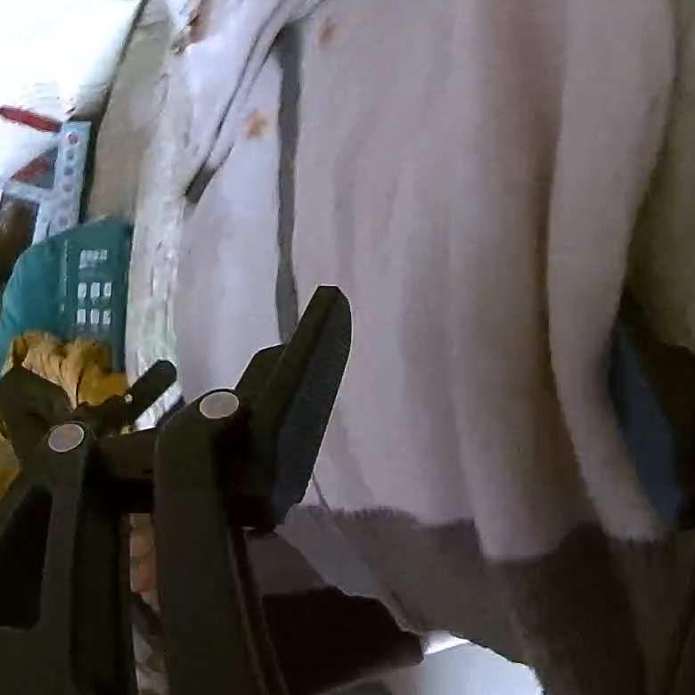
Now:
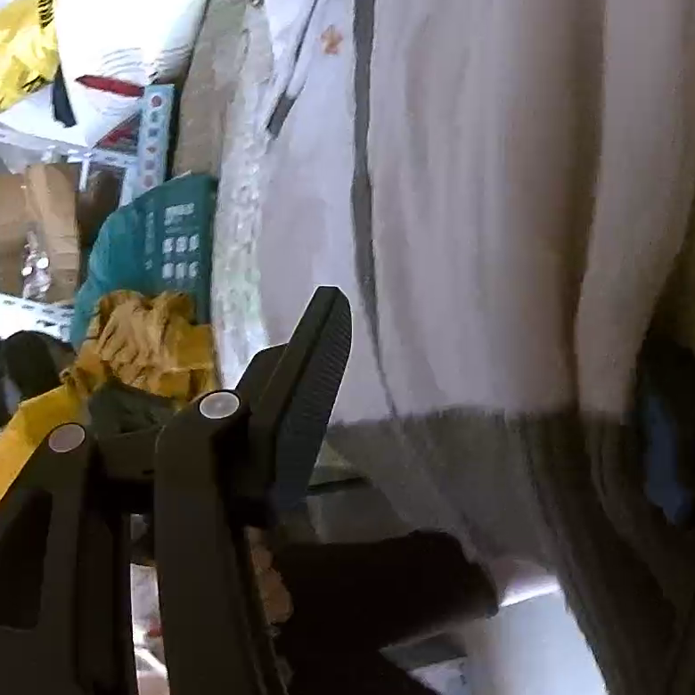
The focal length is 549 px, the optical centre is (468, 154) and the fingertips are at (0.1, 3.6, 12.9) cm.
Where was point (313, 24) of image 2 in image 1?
[236, 102]
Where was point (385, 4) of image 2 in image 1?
[311, 100]
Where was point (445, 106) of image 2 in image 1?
[374, 226]
